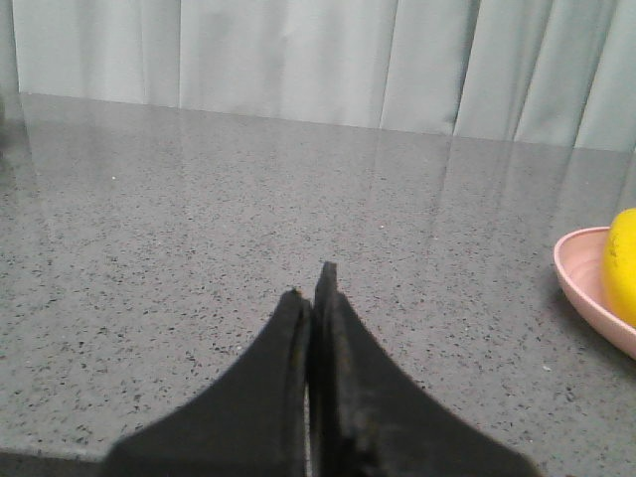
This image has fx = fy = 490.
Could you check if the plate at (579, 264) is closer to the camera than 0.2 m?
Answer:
No.
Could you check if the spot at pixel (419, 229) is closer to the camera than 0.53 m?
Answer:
Yes.
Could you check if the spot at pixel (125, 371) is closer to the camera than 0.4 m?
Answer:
Yes.
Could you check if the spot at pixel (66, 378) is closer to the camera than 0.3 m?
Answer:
Yes.
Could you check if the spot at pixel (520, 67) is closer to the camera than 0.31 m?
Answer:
No.
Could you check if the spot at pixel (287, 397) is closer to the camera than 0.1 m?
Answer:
Yes.
